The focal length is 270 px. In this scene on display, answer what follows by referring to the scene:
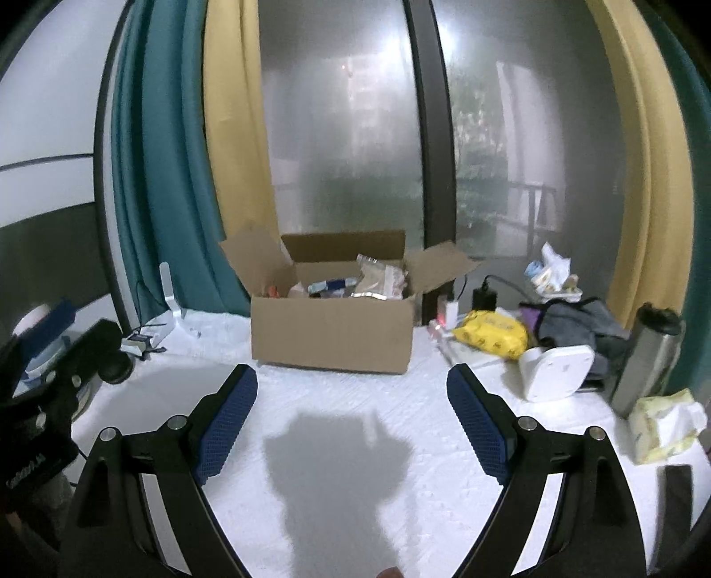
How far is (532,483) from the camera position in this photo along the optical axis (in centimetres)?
4.4

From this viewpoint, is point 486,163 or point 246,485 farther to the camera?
point 486,163

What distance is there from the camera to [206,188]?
50.7 cm

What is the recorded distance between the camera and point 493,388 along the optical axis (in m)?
0.372

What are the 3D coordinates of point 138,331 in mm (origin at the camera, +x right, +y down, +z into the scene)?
(-589, 112, 581)

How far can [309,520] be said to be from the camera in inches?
8.02

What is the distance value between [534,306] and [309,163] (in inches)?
23.59

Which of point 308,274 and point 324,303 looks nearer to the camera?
point 324,303

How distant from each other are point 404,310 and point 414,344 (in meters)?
0.138

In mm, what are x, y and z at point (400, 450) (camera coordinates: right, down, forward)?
(59, 197, 293)

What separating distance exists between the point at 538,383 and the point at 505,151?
548mm

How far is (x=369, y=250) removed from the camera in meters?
0.611

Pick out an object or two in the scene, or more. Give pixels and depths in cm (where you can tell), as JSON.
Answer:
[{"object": "tissue pack", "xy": [667, 423]}, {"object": "grey bag", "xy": [578, 318], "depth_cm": 35.2}, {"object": "yellow wipes pack", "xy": [493, 334], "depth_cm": 42.0}, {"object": "steel bottle", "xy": [649, 356]}, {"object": "white router", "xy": [171, 298], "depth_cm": 59.9}, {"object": "pale bag", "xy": [380, 280], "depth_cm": 48.6}]

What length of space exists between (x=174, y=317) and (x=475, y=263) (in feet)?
2.411

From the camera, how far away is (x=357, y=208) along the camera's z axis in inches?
26.30

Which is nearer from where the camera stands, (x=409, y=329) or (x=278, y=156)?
(x=409, y=329)

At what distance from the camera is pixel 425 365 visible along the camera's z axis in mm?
460

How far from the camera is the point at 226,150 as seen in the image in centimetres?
49.7
